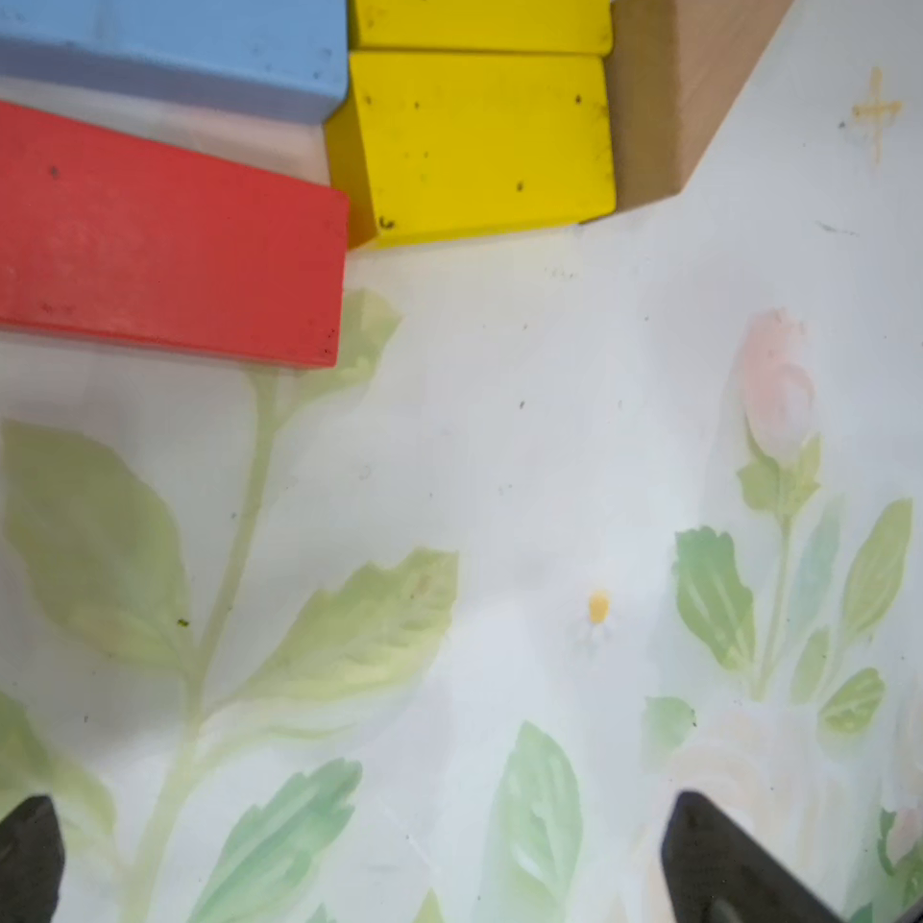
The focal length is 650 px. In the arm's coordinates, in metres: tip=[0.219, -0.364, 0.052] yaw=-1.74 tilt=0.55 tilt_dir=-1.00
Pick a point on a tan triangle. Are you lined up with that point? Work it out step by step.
Tan triangle: pixel (701, 46)
Going straight down, the gripper lands at: (284, 708)
Error right in the picture ≈ 0.081 m
Error up in the picture ≈ 0.124 m
Picture right, in the arm's axes = (cos(yaw), sin(yaw)) = (cos(-1.74), sin(-1.74)) = (-0.168, -0.986)
Picture up, in the arm's axes = (-sin(yaw), cos(yaw)) = (0.986, -0.168)
Move = error right × picture right + error up × picture up = 0.081 × (-0.168, -0.986) + 0.124 × (0.986, -0.168) = (0.109, -0.101) m
Goal = tip + move = (0.219, -0.364) + (0.109, -0.101) = (0.328, -0.465) m
Length of the move = √(0.109² + (-0.101)²) = 0.149 m
Lined up (within 0.02 m)? 0.149 ≥ 0.02, so no
